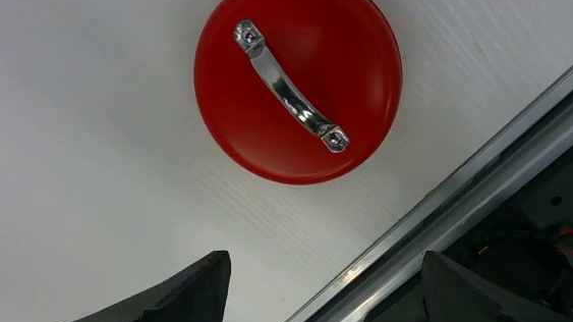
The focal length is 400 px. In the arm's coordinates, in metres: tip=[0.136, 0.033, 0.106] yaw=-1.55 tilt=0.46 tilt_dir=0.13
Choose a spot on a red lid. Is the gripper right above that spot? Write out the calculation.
Red lid: pixel (329, 37)
Going straight down, the gripper lands at: (336, 176)
Gap right in the image ≈ -0.002 m
Gap up in the image ≈ 0.077 m
Image right, in the arm's axes = (cos(yaw), sin(yaw)) = (cos(-1.55), sin(-1.55)) = (0.021, -1.000)
Image up, in the arm's axes = (-sin(yaw), cos(yaw)) = (1.000, 0.021)
Move = gap right × image right + gap up × image up = -0.002 × (0.021, -1.000) + 0.077 × (1.000, 0.021) = (0.077, 0.004) m
Goal = tip + move = (0.136, 0.033) + (0.077, 0.004) = (0.213, 0.037) m
Length of the move = √(0.077² + 0.004²) = 0.077 m
Lined up (within 0.02 m)? 0.077 ≥ 0.02, so no
